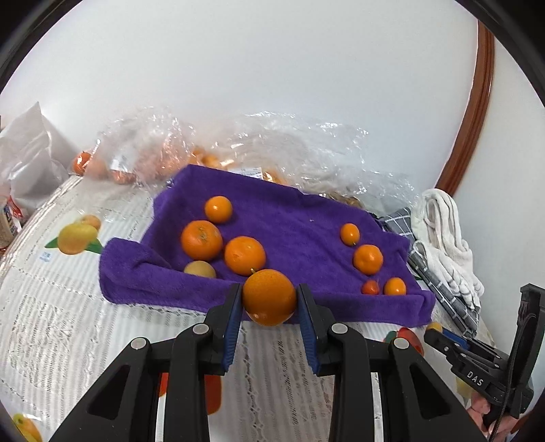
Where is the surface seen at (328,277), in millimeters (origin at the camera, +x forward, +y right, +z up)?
(240, 70, -50)

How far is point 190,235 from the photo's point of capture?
18.4cm

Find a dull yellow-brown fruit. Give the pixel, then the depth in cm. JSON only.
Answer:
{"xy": [200, 269], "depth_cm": 16.2}

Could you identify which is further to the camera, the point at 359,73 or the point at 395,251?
the point at 359,73

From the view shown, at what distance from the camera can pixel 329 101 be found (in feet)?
1.162

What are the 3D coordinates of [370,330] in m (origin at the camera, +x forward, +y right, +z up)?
(0.197, 0.113, -0.106)

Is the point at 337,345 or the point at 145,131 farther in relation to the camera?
the point at 145,131

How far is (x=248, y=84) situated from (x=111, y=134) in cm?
25.4

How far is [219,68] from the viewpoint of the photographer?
0.284 metres

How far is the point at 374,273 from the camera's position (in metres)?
0.254

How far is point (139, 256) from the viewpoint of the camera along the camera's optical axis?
13.1 centimetres

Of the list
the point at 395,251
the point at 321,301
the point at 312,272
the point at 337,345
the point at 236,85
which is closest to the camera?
the point at 337,345

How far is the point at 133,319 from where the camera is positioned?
13.1cm

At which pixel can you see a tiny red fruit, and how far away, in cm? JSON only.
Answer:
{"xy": [370, 287], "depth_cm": 22.6}

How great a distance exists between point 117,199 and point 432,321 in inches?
19.34

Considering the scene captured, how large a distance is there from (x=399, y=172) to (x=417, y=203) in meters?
0.126

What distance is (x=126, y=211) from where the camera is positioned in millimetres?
217

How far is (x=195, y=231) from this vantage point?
186 mm

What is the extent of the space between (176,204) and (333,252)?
209 millimetres

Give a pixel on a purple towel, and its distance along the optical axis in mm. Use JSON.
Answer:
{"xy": [293, 224], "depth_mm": 304}
